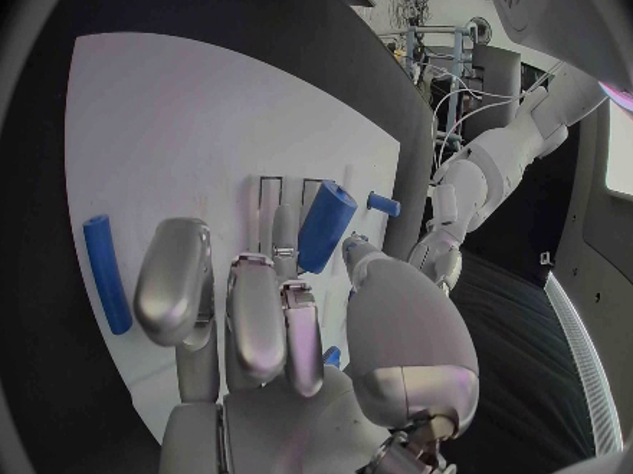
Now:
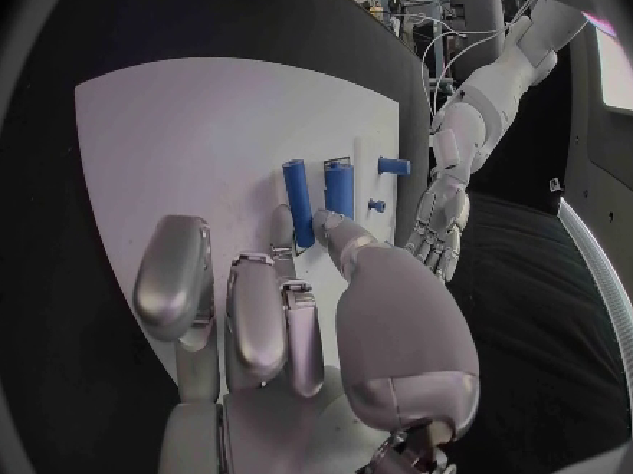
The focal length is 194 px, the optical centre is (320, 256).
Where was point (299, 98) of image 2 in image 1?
[293, 109]
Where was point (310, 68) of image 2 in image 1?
[310, 82]
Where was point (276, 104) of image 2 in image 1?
[267, 108]
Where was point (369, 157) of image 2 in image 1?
[359, 189]
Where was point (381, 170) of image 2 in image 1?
[370, 205]
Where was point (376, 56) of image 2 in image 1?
[385, 91]
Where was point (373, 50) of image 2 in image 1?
[383, 85]
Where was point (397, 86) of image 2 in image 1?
[402, 127]
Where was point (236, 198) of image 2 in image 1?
[206, 193]
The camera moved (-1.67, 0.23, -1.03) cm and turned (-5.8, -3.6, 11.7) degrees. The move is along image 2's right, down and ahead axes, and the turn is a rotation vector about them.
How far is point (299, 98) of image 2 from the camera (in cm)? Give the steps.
Same point in image 1: (293, 109)
Lens distortion: too large to triangulate
Depth ≈ 14.4 cm
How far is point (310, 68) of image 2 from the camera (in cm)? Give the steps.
Same point in image 1: (310, 82)
Lens distortion: too large to triangulate
Depth ≈ 14.5 cm
